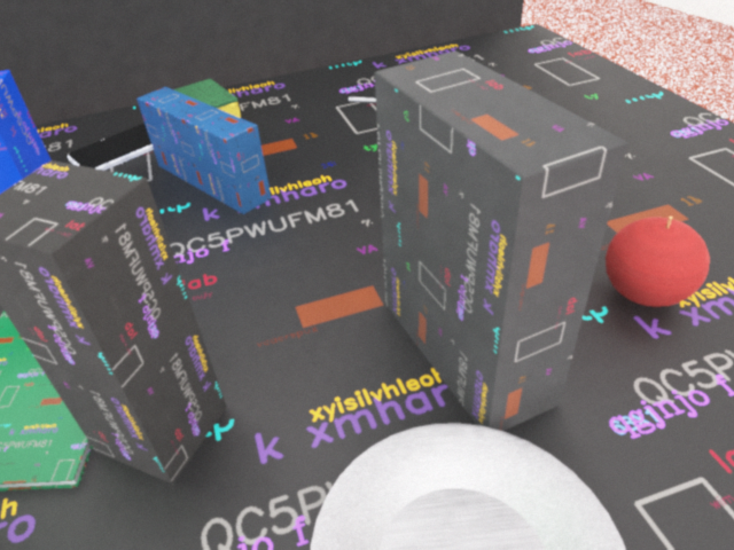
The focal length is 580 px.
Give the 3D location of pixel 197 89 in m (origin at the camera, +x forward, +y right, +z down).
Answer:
(0.840, -0.250, -0.273)

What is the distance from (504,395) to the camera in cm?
38.3

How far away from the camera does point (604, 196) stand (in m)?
0.306

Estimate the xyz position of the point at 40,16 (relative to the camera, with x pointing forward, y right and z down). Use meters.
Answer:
(0.835, -0.485, -0.385)

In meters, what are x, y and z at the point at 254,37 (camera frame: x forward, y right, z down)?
(0.958, -0.190, -0.399)

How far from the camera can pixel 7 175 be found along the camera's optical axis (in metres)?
0.554

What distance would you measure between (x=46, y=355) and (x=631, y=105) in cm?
74.9

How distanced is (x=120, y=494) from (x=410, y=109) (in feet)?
1.051

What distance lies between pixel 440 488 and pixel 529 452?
6.2cm

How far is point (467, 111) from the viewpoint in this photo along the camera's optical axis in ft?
1.068

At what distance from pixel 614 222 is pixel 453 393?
275 millimetres

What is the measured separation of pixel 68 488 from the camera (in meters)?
0.394

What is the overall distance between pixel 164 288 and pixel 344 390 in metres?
0.170

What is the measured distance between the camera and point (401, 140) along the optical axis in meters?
0.376

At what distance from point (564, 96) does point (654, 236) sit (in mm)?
415

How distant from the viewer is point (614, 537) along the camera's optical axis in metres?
0.334

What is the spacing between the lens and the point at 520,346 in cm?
35.6

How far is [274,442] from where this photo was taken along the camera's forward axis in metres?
0.414
